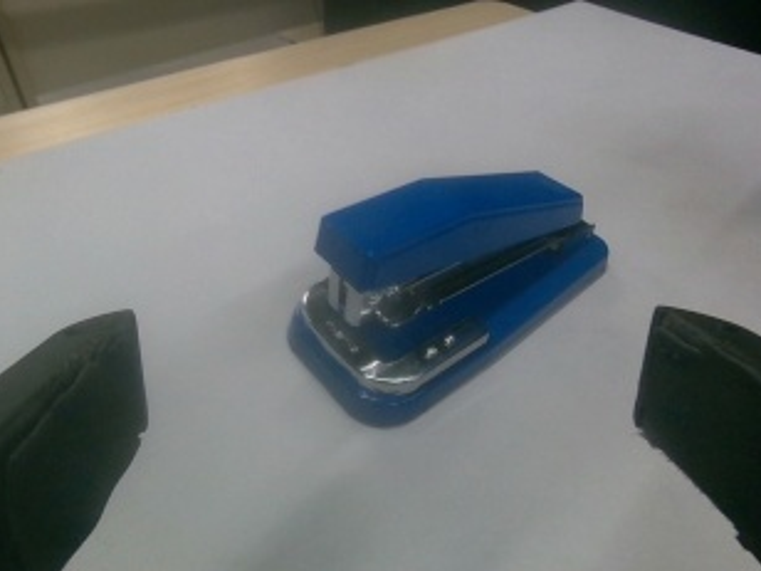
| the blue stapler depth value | 17 cm. |
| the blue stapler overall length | 11 cm. |
